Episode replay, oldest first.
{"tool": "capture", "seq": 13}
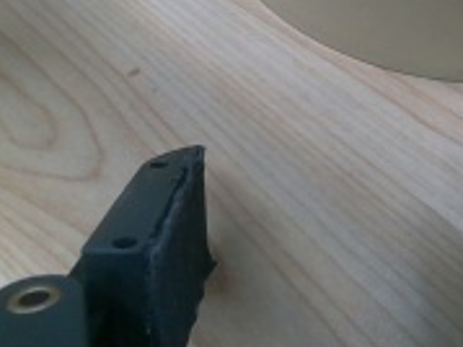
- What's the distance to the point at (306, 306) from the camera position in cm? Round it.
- In this image, the depth of the point at (306, 306) is roughly 10 centimeters.
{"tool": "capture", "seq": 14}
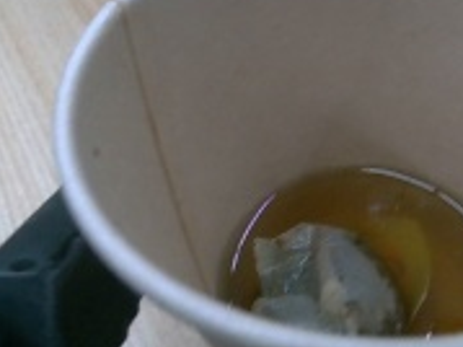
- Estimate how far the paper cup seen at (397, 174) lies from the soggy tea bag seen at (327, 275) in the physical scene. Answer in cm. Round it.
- The distance separating the soggy tea bag seen at (327, 275) and the paper cup seen at (397, 174) is roughly 3 centimeters.
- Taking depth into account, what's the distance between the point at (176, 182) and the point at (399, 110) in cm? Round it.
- distance from the point at (176, 182) to the point at (399, 110) is roughly 5 centimeters
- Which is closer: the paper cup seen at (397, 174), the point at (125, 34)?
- Between the point at (125, 34) and the paper cup seen at (397, 174), the nearer to the camera turns out to be the point at (125, 34).
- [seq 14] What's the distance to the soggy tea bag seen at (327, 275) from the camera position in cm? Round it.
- The camera is separated from the soggy tea bag seen at (327, 275) by 10 centimeters.
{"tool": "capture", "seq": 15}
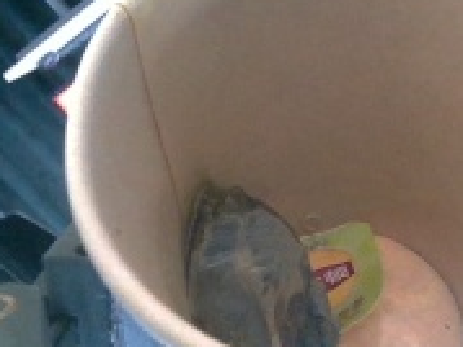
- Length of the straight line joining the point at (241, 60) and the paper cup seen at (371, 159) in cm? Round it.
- The actual distance between the point at (241, 60) and the paper cup seen at (371, 159) is close to 5 centimeters.
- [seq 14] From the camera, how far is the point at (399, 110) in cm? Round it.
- The depth of the point at (399, 110) is 11 centimeters.
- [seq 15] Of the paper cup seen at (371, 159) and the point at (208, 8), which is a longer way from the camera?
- Of the pair the paper cup seen at (371, 159) and the point at (208, 8), the one farther out is the paper cup seen at (371, 159).
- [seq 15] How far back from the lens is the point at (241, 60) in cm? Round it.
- The point at (241, 60) is at a depth of 10 centimeters.
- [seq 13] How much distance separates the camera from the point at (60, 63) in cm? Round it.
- The distance from the camera to the point at (60, 63) is 14 centimeters.
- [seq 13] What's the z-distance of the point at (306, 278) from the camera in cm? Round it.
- The distance from the camera to the point at (306, 278) is 11 centimeters.
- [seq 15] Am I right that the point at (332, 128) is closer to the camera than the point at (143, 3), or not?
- No.
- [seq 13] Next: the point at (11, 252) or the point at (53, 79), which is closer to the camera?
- Between the point at (11, 252) and the point at (53, 79), the one closer to the camera is the point at (11, 252).
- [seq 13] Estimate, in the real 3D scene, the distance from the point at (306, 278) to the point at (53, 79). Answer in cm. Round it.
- A straight line from the point at (306, 278) to the point at (53, 79) would be 8 centimeters long.
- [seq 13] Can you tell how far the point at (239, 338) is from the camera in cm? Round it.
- Measured from the camera, the point at (239, 338) is 10 centimeters away.
